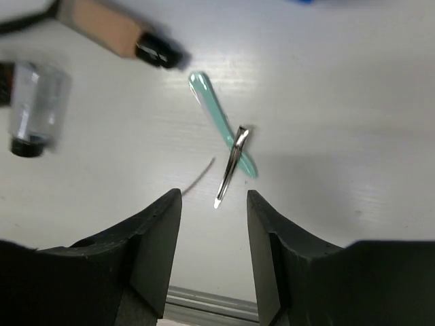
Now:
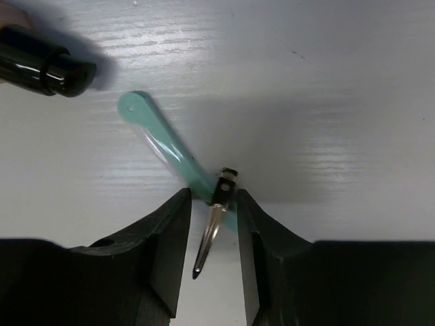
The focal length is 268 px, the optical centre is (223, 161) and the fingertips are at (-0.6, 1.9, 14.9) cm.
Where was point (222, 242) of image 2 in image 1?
[238, 181]
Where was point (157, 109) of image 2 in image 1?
[210, 85]
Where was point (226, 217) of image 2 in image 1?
[241, 162]
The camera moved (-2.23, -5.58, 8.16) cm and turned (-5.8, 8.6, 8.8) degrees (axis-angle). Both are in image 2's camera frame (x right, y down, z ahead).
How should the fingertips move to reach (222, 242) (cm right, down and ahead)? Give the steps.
In image 1: (238, 181)
Lens distortion: small
Corrected for the turn = (238, 181) rotated by (5.8, -8.6, -8.8) degrees = (199, 154)
Disparity in y = 154 - 242 = -88 px
Pixels from centre = 154 - 161 = -7 px
Depth = (focal length * move down - pixels from centre * move ahead) / disparity = (268 * (-5.58) - (-7) * 8.16) / (-88) = (-1495.44 - (-57.12)) / (-88) = -1438.32 / (-88) = 16.3 cm
Right of the camera = (x - centre x) * depth / focal length = (222 - 223) * 16.3 / 268 = -0.1 cm
Down from the camera = (y - centre y) * depth / focal length = (242 - 161) * 16.3 / 268 = 4.9 cm
From the fingertips = (right, down, depth) - fingertips = (-0.1, 4.9, 16.3) - (-0.6, 1.9, 14.9) = (0.5, 3.0, 1.4) cm
Is that point where the fingertips would close? no
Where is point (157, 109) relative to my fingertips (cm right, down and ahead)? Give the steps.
In image 1: (210, 85)
Lens distortion: small
Corrected for the turn = (210, 85) rotated by (5.8, -8.6, -8.8) degrees = (154, 59)
Disparity in y = 59 - 109 = -50 px
Pixels from centre = 59 - 161 = -102 px
Depth = (focal length * move down - pixels from centre * move ahead) / disparity = (268 * (-5.58) - (-102) * 8.16) / (-50) = (-1495.44 - (-832.32)) / (-50) = -663.12 / (-50) = 13.3 cm
Right of the camera = (x - centre x) * depth / focal length = (157 - 223) * 13.3 / 268 = -3.3 cm
Down from the camera = (y - centre y) * depth / focal length = (109 - 161) * 13.3 / 268 = -2.6 cm
From the fingertips = (right, down, depth) - fingertips = (-3.3, -2.6, 13.3) - (-0.6, 1.9, 14.9) = (-2.7, -4.5, -1.6) cm
Is that point where the fingertips would close? no
